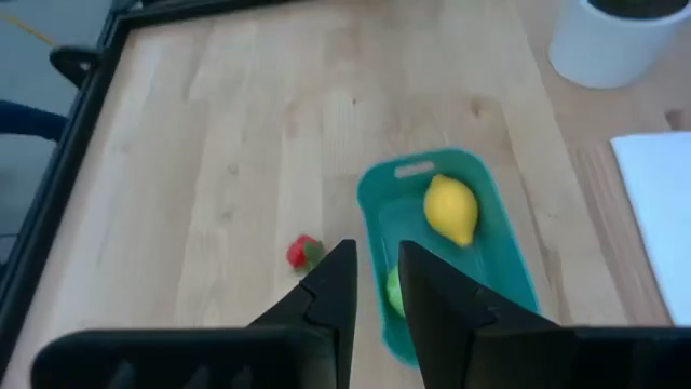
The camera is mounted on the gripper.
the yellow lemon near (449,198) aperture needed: 4.6 centimeters.
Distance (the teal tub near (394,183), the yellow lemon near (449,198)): 5.0 centimeters.
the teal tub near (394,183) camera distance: 30.6 centimeters.
